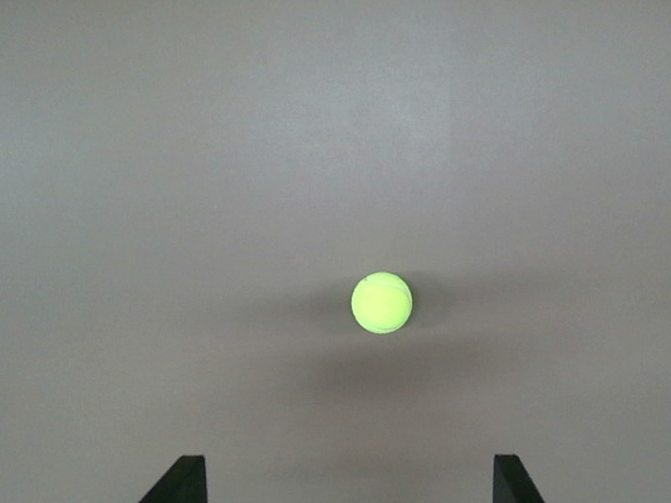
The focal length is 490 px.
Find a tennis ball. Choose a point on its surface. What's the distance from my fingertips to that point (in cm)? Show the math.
Where the fingertips would meet: at (351, 465), depth ≈ 16.4 cm
Tennis ball: at (382, 294), depth ≈ 48.0 cm
Ahead = object depth - fingertip depth = 48.0 - 16.4 = 31.6 cm
Right of the fingertips ≈ 1.1 cm
Down from the fingertips ≈ -4.8 cm
Distance = sqrt(ahead^2 + right^2 + down^2) = sqrt(31.6^2 + 1.1^2 + (-4.8)^2) = 32.0 cm
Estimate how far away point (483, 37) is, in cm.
50.8
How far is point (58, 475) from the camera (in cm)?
61.5
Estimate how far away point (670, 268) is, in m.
0.548
